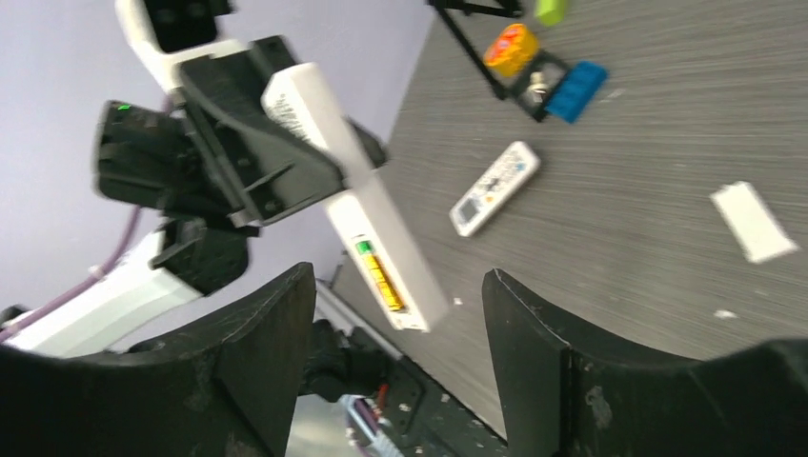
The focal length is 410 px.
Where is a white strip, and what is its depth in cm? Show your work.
Pixel: (764, 240)
Endpoints: (722, 187), (776, 257)
Apparent size = sqrt((776 - 722)^2 + (257 - 187)^2) = 88 px
True size: about 6.5 cm
Distance = focal length * true size / apparent size = 410 * 6.5 / 88 = 30.3 cm
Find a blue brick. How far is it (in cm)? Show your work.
Pixel: (587, 76)
Endpoints: (563, 80), (590, 100)
Apparent size = sqrt((590 - 563)^2 + (100 - 80)^2) = 34 px
True size: about 3.7 cm
Distance = focal length * true size / apparent size = 410 * 3.7 / 34 = 44.6 cm
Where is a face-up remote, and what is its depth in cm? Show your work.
Pixel: (515, 167)
Endpoints: (456, 229), (530, 149)
Apparent size = sqrt((530 - 456)^2 + (229 - 149)^2) = 109 px
True size: about 13.2 cm
Distance = focal length * true size / apparent size = 410 * 13.2 / 109 = 49.7 cm
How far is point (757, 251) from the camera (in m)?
0.300
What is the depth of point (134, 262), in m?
0.352
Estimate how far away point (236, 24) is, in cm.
66.9
